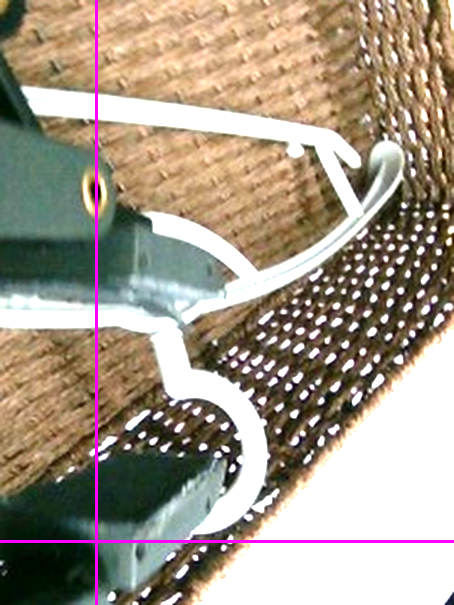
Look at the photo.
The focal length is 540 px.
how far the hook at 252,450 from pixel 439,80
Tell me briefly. My estimate is 9.7 in.
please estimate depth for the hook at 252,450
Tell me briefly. Maybe 8.8 in.
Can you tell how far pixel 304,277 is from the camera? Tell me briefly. Estimated at 13.6 in.
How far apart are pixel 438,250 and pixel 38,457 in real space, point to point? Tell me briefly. Best guess: 10.1 in.
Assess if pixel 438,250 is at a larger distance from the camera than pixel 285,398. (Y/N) Y.
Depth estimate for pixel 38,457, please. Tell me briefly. Close to 10.6 in.
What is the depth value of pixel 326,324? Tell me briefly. It's 11.9 in away.
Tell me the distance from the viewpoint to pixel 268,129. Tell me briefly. 12.3 in or so.
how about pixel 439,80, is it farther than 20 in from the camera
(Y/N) N.
